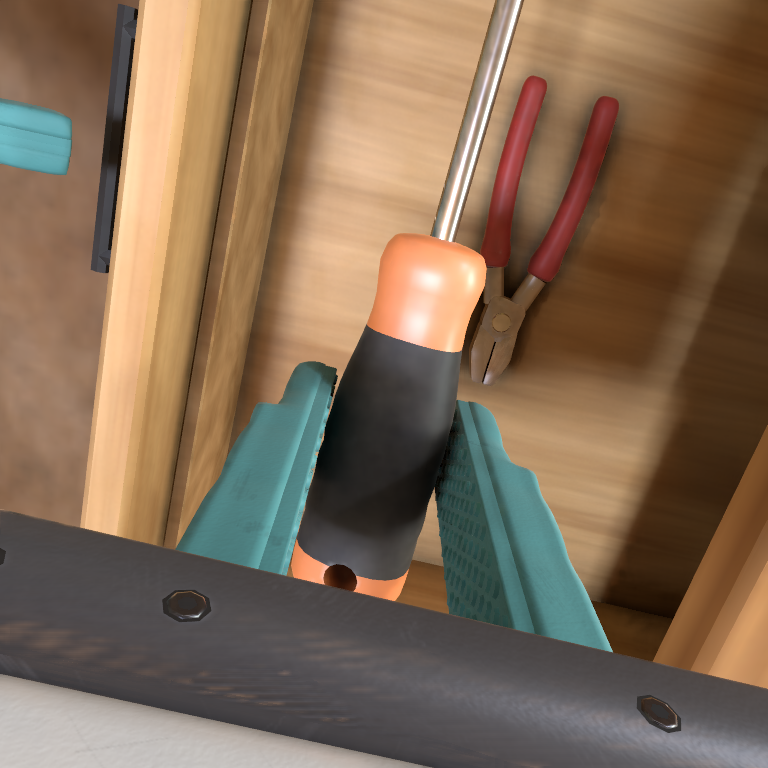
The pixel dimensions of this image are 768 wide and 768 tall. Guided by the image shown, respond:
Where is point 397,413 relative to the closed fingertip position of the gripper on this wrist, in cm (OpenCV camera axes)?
(0.3, -0.3, -2.9)

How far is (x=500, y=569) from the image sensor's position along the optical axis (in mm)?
108

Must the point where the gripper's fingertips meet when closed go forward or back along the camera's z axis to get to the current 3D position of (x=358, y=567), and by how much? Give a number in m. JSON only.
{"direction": "back", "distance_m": 0.019}

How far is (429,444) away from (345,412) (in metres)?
0.02

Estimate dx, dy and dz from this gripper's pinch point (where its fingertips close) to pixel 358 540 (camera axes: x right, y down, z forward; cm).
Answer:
(-0.7, 2.9, -2.0)

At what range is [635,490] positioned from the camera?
438 millimetres

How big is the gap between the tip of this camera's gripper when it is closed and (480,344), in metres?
0.22

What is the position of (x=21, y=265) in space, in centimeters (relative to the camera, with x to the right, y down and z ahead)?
(-60.1, -19.7, 108.3)

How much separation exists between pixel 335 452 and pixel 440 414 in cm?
2.8

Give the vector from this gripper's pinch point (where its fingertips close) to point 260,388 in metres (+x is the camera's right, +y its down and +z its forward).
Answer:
(-0.080, -0.008, 0.233)

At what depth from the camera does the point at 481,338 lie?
392mm

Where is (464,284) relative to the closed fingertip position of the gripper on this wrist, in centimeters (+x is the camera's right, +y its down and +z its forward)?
(1.8, -3.3, -3.5)

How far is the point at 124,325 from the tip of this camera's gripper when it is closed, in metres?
0.11

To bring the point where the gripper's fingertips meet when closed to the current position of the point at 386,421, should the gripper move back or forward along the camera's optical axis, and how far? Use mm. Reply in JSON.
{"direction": "back", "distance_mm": 29}

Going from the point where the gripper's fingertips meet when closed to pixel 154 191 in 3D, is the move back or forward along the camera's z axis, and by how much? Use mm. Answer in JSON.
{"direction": "forward", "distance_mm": 36}

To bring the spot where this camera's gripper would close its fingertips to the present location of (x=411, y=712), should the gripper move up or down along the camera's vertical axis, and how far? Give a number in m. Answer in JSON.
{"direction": "down", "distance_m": 0.020}

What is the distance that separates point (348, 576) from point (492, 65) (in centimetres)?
13.3

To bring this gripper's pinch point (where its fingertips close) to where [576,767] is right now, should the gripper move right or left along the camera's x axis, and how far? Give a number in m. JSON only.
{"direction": "right", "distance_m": 0.017}

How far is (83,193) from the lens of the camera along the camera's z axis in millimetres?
1044

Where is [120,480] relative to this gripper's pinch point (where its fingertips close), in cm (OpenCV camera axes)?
(-10.5, 2.8, 7.3)
